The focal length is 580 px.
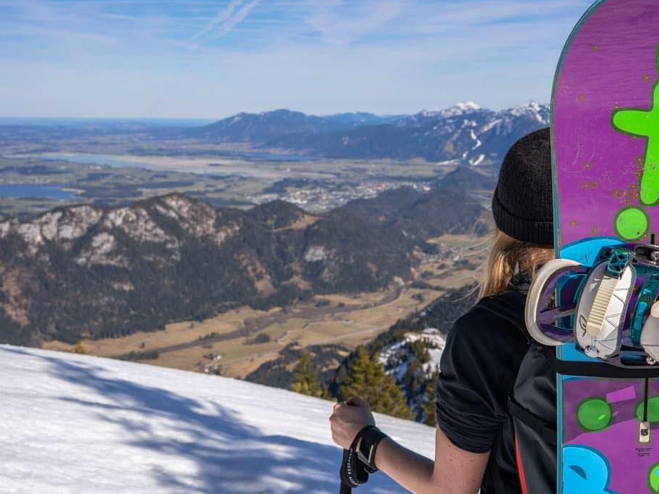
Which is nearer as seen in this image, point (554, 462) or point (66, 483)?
point (554, 462)

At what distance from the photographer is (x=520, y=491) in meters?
1.88

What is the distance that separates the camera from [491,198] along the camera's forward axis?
2.26 meters

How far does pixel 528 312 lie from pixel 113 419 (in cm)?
580

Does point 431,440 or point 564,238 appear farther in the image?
point 431,440

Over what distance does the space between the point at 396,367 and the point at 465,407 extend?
6757 centimetres

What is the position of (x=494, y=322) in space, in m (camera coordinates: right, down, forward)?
(0.49, 0.22, 1.73)

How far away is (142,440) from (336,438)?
3.91 m

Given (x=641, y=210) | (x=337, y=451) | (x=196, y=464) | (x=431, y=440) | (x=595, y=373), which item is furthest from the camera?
(x=431, y=440)

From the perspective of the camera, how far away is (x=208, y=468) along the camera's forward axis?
17.4 ft

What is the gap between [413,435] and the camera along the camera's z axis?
8.75 m

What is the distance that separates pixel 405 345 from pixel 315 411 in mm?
66215

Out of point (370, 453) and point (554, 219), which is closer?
point (554, 219)

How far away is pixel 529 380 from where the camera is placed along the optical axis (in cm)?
174

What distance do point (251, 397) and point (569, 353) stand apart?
28.3 ft

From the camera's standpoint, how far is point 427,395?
3948cm

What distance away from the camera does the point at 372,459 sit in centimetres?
233

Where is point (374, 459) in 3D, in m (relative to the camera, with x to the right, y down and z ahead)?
(0.18, 0.84, 2.32)

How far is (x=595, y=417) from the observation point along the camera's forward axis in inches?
70.9

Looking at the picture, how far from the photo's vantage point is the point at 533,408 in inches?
69.5

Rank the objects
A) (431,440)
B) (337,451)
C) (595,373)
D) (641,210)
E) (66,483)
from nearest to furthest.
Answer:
(595,373)
(641,210)
(66,483)
(337,451)
(431,440)

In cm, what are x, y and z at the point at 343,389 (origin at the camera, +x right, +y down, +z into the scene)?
(73, 770, 3148)

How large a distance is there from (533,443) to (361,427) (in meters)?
0.81
